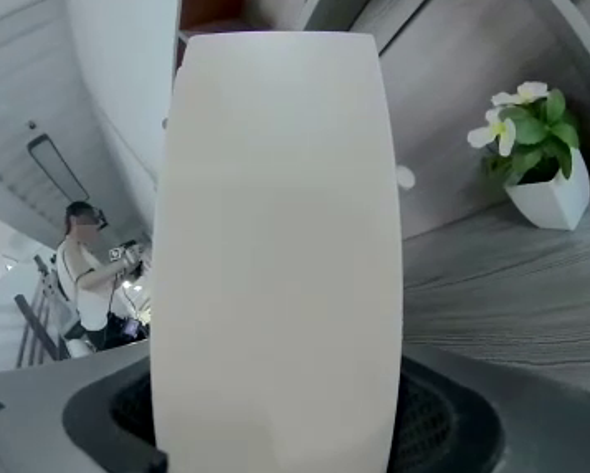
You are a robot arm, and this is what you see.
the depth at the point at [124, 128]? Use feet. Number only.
4.4
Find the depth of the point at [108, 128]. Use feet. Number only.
5.6
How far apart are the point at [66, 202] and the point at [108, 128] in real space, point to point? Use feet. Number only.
4.9
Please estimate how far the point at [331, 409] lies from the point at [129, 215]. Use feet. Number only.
16.3
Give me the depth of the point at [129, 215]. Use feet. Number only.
13.1
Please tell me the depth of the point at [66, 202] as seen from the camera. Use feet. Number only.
7.8
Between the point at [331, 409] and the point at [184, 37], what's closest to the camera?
point at [331, 409]
